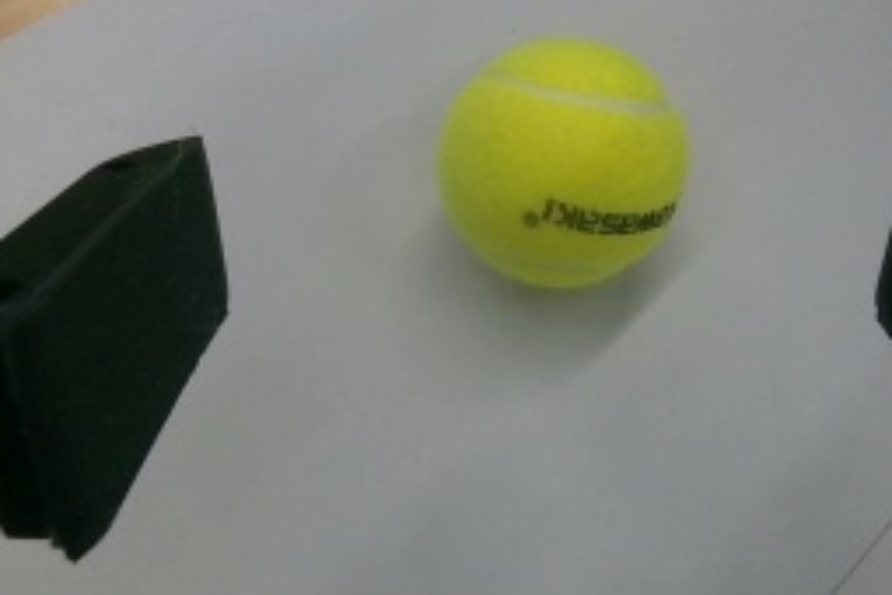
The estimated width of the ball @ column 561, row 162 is 0.06 meters.
